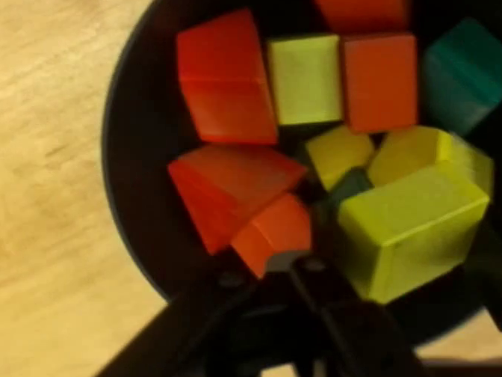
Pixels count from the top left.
Which piece, right or left, would the orange-red block seen at (279,228) land in if the picture were sliced top to bottom at a point between the green block seen at (473,74) and the orange-red block seen at (279,228)?
Answer: left
After a 180-degree roll of the camera about its lens axis, is the green block seen at (473,74) pictured to the right or left of the orange-red block seen at (279,228)?
Answer: left
